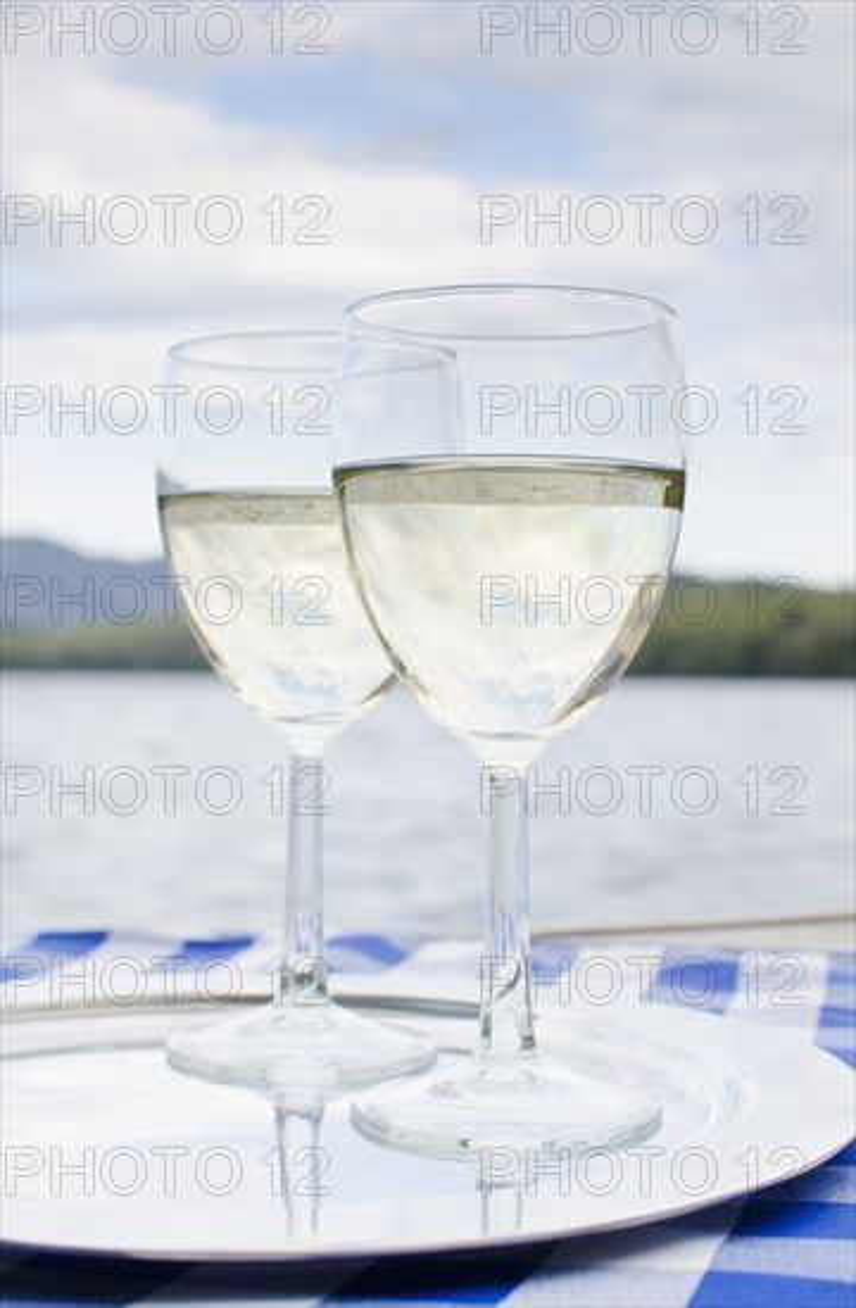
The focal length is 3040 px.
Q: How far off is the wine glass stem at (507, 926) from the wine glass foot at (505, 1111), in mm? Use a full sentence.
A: The 3D distance between the wine glass foot at (505, 1111) and the wine glass stem at (507, 926) comes to 43mm.
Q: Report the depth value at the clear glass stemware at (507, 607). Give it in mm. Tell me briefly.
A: The depth of the clear glass stemware at (507, 607) is 625mm.
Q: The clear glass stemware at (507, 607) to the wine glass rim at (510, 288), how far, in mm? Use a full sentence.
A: Between the clear glass stemware at (507, 607) and the wine glass rim at (510, 288), the distance is 68mm.
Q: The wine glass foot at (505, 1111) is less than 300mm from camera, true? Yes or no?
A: No
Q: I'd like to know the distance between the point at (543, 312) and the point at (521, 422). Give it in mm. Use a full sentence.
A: The vector from the point at (543, 312) to the point at (521, 422) has a length of 24mm.
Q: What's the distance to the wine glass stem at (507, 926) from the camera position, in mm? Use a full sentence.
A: By my estimate, the wine glass stem at (507, 926) is 644mm from the camera.
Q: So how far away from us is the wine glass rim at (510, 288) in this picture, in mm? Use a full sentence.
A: Seen from the camera, the wine glass rim at (510, 288) lies at a depth of 638mm.
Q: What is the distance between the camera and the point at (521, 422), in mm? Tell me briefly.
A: From the lens, the point at (521, 422) is about 635mm away.
